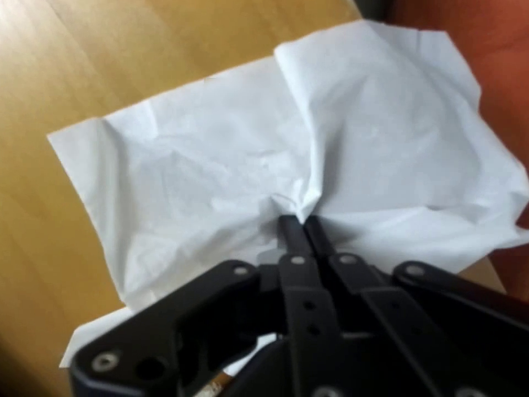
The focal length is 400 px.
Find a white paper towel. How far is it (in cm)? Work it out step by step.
Pixel: (336, 131)
Opposite edges: (105, 259), (478, 116)
Apparent size = √((478 - 105)² + (259 - 116)²) = 399 px
Real size ≈ 15.3 cm
Distance = focal length · real size / apparent size = 400 · 15.3 / 399 = 15.3 cm
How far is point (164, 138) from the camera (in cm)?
16.0
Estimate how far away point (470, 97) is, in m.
0.145
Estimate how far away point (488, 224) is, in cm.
14.8
